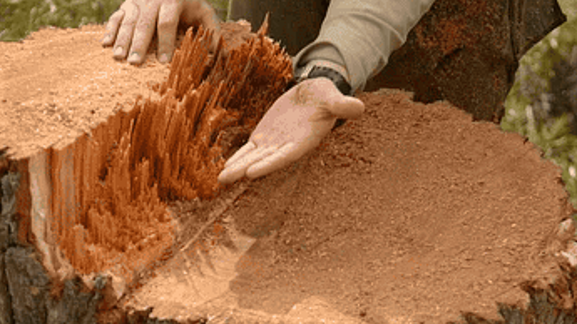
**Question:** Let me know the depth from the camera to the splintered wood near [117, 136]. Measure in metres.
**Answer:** 1.81 metres

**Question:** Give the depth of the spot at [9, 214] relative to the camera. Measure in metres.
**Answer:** 1.69 metres

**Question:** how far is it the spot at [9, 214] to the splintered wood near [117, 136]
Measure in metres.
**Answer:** 0.19 metres

